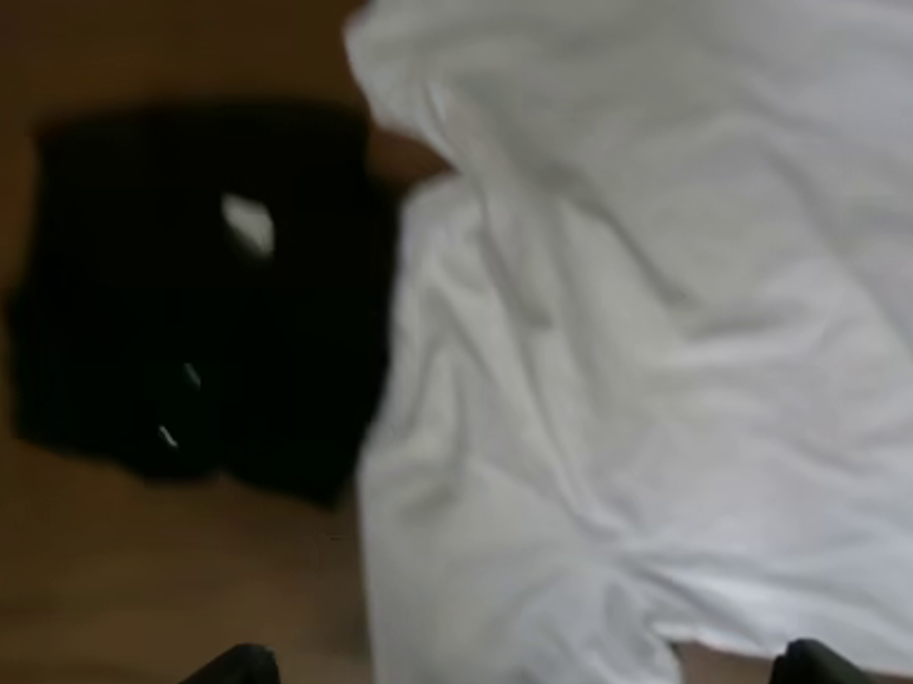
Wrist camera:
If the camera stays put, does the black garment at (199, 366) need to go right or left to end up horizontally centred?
right
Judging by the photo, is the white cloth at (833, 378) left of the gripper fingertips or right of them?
right
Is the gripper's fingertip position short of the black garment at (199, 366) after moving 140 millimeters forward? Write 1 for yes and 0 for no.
1
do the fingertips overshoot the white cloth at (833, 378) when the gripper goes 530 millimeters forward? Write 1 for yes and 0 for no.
1
